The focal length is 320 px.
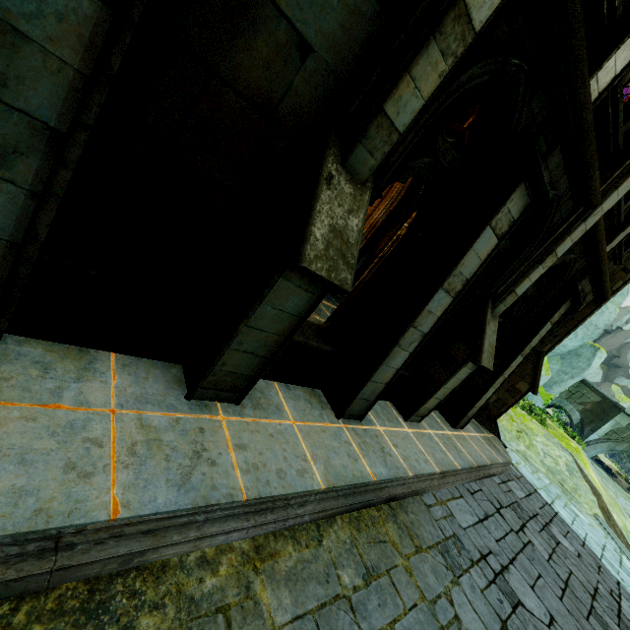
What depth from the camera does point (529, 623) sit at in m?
4.66

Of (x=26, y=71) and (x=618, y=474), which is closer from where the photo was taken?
(x=26, y=71)

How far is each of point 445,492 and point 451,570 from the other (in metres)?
1.81

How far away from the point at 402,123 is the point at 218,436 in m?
3.68

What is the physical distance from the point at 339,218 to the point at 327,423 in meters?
3.19

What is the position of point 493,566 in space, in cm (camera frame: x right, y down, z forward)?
(297, 418, 523)

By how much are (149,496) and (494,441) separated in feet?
36.4

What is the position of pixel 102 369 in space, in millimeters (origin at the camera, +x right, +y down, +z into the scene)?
(-2083, 537, 3094)

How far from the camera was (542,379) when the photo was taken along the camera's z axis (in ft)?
64.1

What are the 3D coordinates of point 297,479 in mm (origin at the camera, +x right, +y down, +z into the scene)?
(-195, 1871, 3574)

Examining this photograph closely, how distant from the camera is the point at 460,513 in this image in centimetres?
592

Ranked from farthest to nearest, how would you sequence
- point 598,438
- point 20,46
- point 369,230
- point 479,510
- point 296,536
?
point 598,438 > point 369,230 > point 479,510 > point 296,536 > point 20,46

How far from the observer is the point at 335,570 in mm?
3326

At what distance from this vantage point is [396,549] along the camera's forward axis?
162 inches

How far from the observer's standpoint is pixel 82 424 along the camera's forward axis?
2562mm

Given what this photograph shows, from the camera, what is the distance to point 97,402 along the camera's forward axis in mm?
2799

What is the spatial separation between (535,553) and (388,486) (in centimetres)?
450

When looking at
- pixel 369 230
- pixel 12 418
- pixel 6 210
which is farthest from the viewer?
pixel 369 230

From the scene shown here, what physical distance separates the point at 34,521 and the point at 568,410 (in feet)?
117

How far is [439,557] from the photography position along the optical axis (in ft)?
14.9

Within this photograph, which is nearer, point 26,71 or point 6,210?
point 26,71

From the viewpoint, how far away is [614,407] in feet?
84.5
